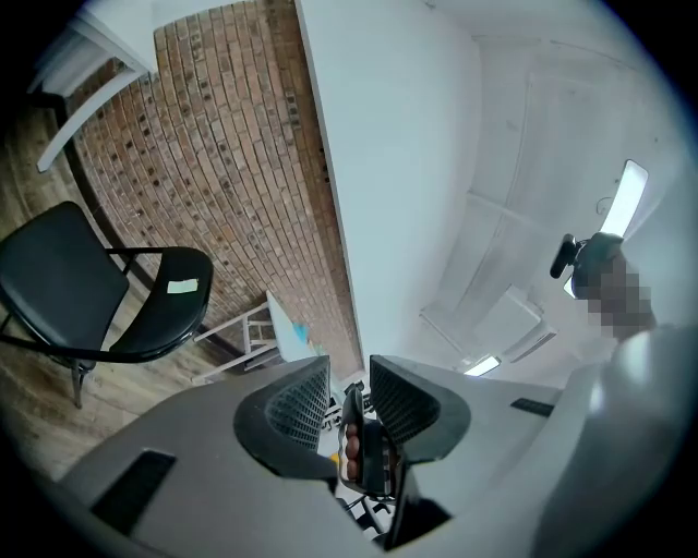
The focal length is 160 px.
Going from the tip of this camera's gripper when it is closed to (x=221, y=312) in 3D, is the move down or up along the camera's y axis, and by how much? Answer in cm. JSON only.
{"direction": "down", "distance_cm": 23.7}

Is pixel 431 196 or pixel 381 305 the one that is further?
pixel 381 305

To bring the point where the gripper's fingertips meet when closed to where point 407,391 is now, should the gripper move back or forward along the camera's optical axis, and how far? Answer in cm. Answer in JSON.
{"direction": "back", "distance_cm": 3.7}

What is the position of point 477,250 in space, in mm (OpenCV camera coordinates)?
(1661, -323, 1777)

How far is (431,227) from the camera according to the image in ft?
5.116

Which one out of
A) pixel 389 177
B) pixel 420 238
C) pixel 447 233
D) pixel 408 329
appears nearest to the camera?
pixel 389 177

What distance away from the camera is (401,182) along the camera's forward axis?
1.074 metres

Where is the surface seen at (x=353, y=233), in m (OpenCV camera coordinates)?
(0.050, -0.296, 1.147)

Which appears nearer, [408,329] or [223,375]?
[223,375]

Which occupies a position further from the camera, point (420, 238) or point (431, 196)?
point (420, 238)

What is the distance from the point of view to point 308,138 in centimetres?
76.3

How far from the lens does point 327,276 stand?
1.454 m

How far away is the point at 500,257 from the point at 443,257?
0.732 metres

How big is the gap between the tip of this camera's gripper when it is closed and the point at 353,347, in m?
2.830

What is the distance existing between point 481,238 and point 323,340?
2378 mm

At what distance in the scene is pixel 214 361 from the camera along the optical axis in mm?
1086

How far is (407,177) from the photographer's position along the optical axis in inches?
41.98

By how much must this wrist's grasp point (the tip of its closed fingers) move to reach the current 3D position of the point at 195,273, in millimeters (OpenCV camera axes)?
(-425, -60, 253)

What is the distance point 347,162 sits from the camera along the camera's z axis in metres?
0.824

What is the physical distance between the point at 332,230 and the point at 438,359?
3633 mm

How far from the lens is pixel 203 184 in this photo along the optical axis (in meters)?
0.632

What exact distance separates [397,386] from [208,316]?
59.29 inches

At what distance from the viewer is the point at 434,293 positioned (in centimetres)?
273.9

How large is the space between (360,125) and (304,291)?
1.272 meters

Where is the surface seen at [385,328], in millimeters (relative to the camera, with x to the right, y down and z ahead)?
(610, 841, 2499)

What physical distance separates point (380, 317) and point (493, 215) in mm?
1851

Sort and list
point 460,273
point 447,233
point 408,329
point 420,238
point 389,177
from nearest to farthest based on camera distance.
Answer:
point 389,177 → point 420,238 → point 447,233 → point 460,273 → point 408,329
